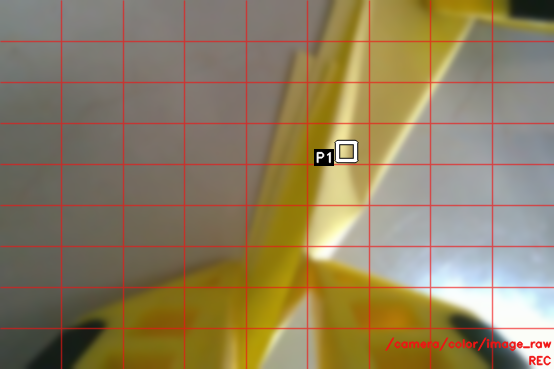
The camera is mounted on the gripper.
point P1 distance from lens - 4 inches
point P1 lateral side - right
